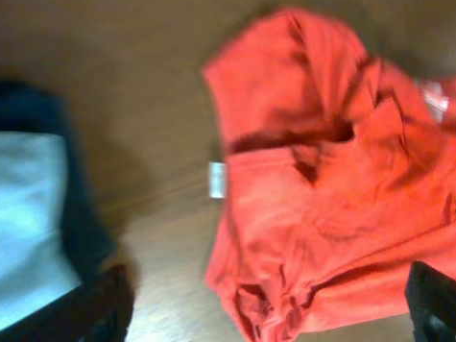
Prompt: As seen in this image, should the gripper go down or up to line up with the navy garment at (7, 106)?
Response: up

Prompt: hand right of the small pale tag? Reply YES or NO.
Response: YES

Prompt: How should the pale grey garment at (19, 274) be displaced, using the camera's left/right, up/down and forward/back directions, so that it sits where the small pale tag at (216, 167) is? Give it in inches. Count left and down and forward as positive.
Response: [-5, -3, +3]

Prompt: Moving the pale grey garment at (19, 274) toward the red shirt at (396, 170): is that a move to the left or to the right in this view?
Response: right

Prompt: Toward the red shirt at (396, 170): must the navy garment at (7, 106) shift left or right in the frame?
Response: right

Prompt: with the pale grey garment at (19, 274) as reference, is the red shirt at (396, 170) up or down in the image
Response: up

